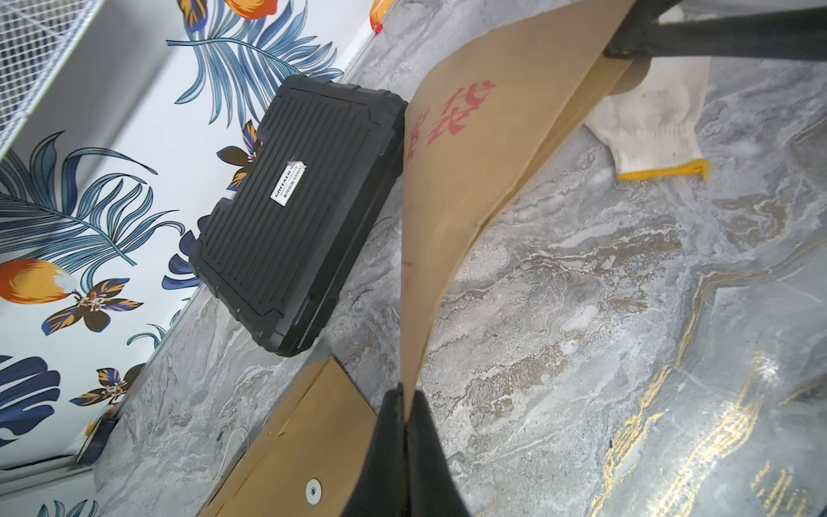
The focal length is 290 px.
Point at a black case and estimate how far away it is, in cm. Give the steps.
Pixel: (274, 257)
Edges: (241, 322), (359, 87)
Size in pixels = sqrt((359 - 241)^2 + (322 - 87)^2) = 263 px
True size ≈ 34.7 cm
Distance = focal length * true size / size in pixels = 290 * 34.7 / 263 = 38.3 cm
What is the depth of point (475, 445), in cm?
30.6
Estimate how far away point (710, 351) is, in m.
0.253
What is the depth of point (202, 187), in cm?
50.1
